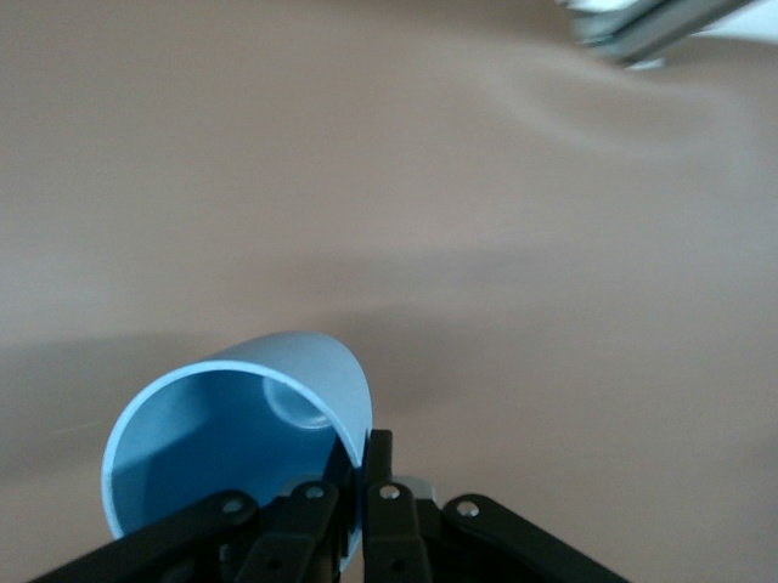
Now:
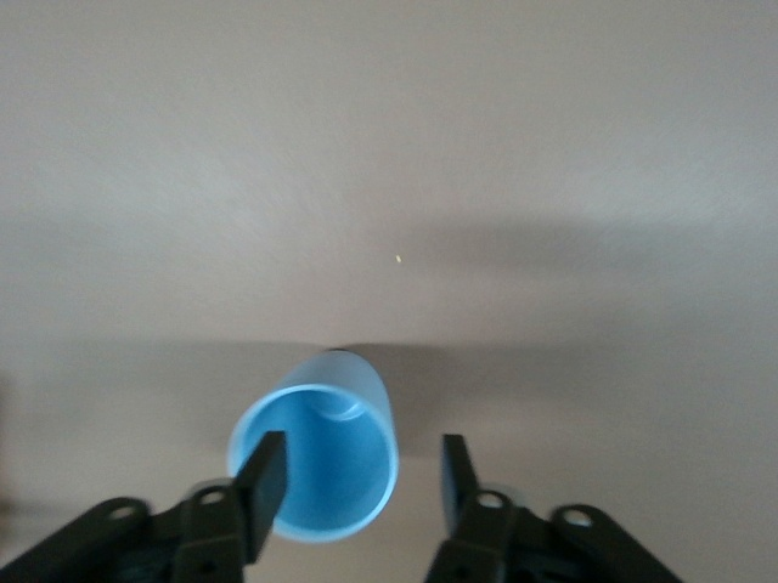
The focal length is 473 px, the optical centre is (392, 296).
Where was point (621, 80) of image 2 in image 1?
[262, 243]
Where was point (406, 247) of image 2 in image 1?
[66, 420]
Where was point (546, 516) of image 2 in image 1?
on the gripper
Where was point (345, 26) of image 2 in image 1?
out of view
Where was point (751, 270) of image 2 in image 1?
[401, 383]
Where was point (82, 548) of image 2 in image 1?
on the gripper
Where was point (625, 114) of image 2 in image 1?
[270, 270]
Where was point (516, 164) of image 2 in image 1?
[173, 325]
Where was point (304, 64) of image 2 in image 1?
out of view
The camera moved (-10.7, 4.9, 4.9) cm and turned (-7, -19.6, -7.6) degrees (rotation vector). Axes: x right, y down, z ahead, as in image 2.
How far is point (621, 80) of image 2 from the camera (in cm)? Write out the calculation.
In image 1: (262, 243)
Lens distortion: small
Corrected for the turn = (262, 243) rotated by (7, 19.6, 7.6) degrees = (438, 180)
Parallax in x = 438 − 621 = -183 px
Pixels from centre = 438 − 392 = 46 px
Depth = (focal length × move right − pixels from centre × move ahead) / parallax = (473 × (-10.7) − 46 × 4.9) / (-183) = (-5061.1 − 225.4) / (-183) = -5286.5 / (-183) = 28.9 cm
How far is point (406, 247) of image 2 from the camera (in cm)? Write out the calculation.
In image 1: (66, 420)
Lens distortion: small
Corrected for the turn = (66, 420) rotated by (7, 19.6, 7.6) degrees = (261, 319)
Parallax in x = 261 − 406 = -145 px
Pixels from centre = 261 − 392 = -131 px
Depth = (focal length × move right − pixels from centre × move ahead) / parallax = (473 × (-10.7) − (-131) × 4.9) / (-145) = (-5061.1 − (-641.9)) / (-145) = -4419.2 / (-145) = 30.5 cm
